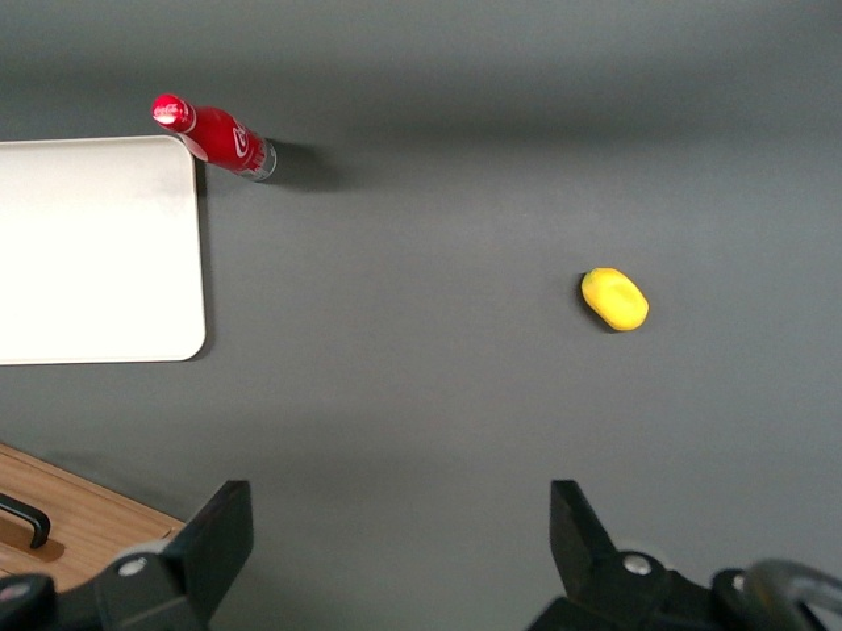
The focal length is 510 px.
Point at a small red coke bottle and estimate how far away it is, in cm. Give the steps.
Pixel: (215, 137)
Endpoints: (202, 159), (226, 112)
Size in pixels = sqrt((226 - 202)^2 + (159 - 112)^2) = 53 px
Real size ≈ 5.1 cm
Distance from the camera = focal length * real size / size in pixels = 510 * 5.1 / 53 = 49.1 cm
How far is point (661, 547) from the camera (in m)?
0.630
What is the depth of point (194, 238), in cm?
60.8
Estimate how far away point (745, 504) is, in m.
0.623
